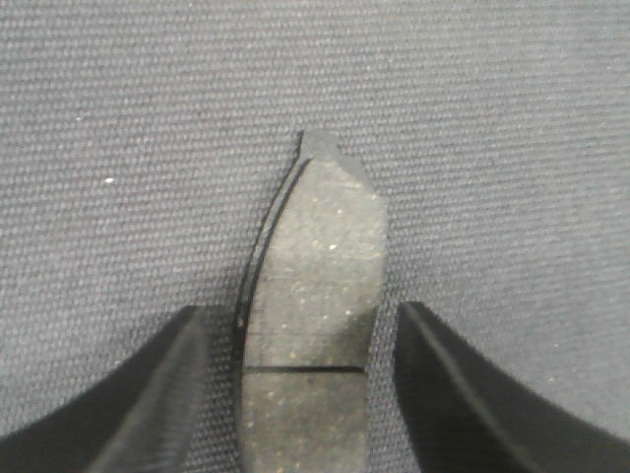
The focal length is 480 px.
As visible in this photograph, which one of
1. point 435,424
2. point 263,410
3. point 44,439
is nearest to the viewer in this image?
point 44,439

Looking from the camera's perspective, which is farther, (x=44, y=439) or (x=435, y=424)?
(x=435, y=424)

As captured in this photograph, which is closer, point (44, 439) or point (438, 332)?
point (44, 439)

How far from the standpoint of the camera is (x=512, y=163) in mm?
151

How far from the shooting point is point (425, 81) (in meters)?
0.144

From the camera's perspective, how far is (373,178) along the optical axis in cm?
14.2

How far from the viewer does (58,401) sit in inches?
5.08

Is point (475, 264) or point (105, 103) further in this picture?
point (475, 264)

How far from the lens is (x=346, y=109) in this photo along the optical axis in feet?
0.459

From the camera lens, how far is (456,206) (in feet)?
0.487

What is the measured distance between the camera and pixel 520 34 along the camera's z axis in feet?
0.490

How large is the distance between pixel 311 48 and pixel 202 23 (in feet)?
0.099

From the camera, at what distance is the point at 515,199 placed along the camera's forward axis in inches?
5.98

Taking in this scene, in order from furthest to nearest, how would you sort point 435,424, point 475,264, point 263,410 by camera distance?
1. point 475,264
2. point 263,410
3. point 435,424

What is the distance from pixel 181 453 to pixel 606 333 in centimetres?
14.0

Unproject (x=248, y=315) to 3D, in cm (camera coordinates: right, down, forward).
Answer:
(-1.3, 2.4, 11.6)

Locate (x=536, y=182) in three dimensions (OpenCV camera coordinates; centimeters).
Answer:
(7.3, -1.0, 15.3)

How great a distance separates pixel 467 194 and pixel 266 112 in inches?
2.59

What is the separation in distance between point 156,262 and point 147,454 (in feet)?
0.206

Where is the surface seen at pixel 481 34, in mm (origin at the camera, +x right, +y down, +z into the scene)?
(54, -54, 147)

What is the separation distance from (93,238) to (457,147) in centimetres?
10.7

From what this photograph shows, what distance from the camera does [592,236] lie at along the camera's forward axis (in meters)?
0.158

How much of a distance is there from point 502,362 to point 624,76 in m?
0.100
